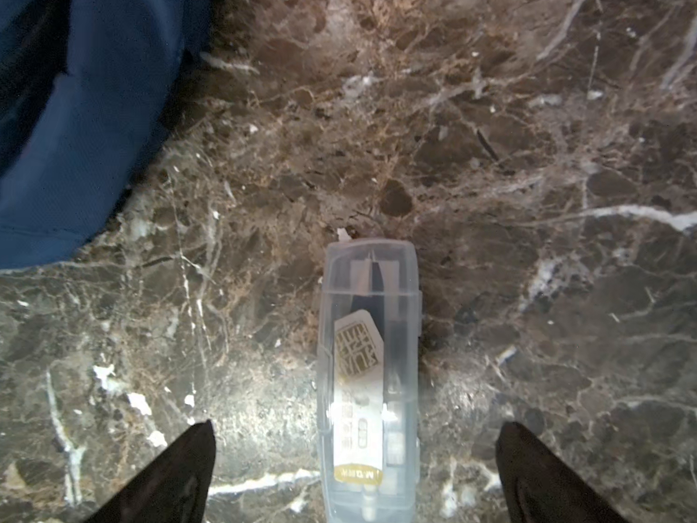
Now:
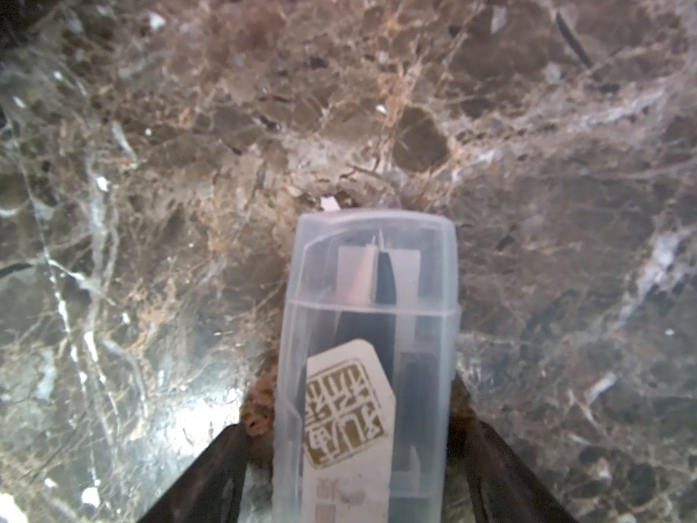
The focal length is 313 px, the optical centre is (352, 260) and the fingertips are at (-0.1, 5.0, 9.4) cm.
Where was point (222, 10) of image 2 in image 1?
[288, 124]
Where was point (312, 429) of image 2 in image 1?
[338, 361]
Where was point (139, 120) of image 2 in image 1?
[239, 181]
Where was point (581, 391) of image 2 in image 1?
[493, 356]
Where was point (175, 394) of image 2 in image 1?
[245, 339]
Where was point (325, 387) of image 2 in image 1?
[344, 337]
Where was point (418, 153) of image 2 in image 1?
[394, 205]
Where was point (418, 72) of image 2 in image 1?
[396, 160]
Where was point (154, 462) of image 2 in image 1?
[229, 381]
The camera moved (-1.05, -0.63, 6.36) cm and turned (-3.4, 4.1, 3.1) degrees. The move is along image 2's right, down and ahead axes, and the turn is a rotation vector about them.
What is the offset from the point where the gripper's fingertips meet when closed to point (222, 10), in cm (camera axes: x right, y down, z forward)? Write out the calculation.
Match in image 1: (288, 124)
Lens distortion: small
Without the rotation = (288, 124) rotated by (3.4, -4.1, -3.1) degrees = (254, 103)
Shift in y = 103 - 10 = 93 px
Pixels from centre = 103 - 260 = -157 px
Depth = (focal length · move down - pixels from centre · move ahead) / shift = (313 · (-0.63) - (-157) · 6.36) / 93 = (-197.19 - (-998.52)) / 93 = 801.33 / 93 = 8.6 cm
Right of the camera ≈ -3.6 cm
Down from the camera ≈ -6.5 cm
From the fingertips = (right, down, depth) - fingertips = (-3.6, -6.5, 8.6) - (-0.1, 5.0, 9.4) = (-3.5, -11.5, -0.8) cm
Between the fingers? no
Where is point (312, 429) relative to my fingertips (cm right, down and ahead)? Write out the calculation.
Match in image 1: (338, 361)
Lens distortion: small
Without the rotation = (338, 361) rotated by (3.4, -4.1, -3.1) degrees = (321, 343)
Shift in y = 343 - 429 = -86 px
Pixels from centre = 343 - 260 = 83 px
Depth = (focal length · move down - pixels from centre · move ahead) / shift = (313 · (-0.63) - 83 · 6.36) / (-86) = (-197.19 - 527.88) / (-86) = -725.07 / (-86) = 8.4 cm
Right of the camera ≈ -1.1 cm
Down from the camera ≈ 4.3 cm
From the fingertips = (right, down, depth) - fingertips = (-1.1, 4.3, 8.4) - (-0.1, 5.0, 9.4) = (-1.0, -0.7, -1.0) cm
Between the fingers? maybe
